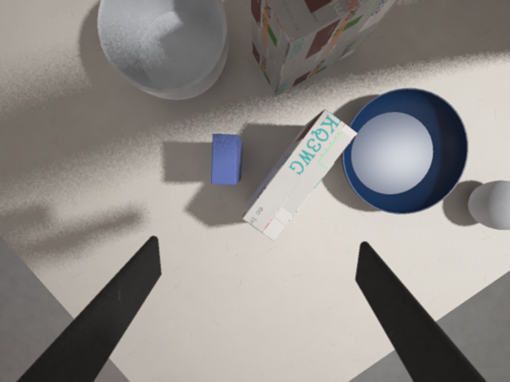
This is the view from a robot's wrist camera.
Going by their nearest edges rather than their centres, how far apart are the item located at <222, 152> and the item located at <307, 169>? 0.023 metres
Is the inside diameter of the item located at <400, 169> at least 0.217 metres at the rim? no
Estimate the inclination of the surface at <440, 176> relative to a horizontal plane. 48°
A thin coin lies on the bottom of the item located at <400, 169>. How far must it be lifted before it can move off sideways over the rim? 0.029 metres
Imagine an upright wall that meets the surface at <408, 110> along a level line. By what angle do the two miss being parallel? 53°
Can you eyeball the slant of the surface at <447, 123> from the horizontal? 58°
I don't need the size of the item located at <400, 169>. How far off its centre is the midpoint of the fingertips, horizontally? 0.173 metres
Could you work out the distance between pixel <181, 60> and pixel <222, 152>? 0.152 metres
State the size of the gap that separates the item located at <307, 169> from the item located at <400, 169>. 0.009 metres
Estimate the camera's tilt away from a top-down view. 6°
